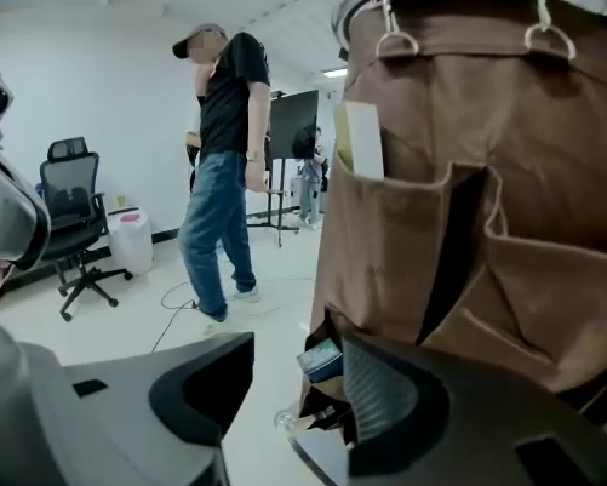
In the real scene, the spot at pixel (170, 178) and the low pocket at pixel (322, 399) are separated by 241.8 cm, point to point.
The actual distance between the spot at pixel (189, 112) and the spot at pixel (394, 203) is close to 262.9 cm.
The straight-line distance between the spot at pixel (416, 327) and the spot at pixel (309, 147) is 190.9 cm.
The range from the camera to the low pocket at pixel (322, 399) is 29.7 cm.
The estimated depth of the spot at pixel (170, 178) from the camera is 177.4 cm.
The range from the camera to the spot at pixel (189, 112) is 168.4 cm.
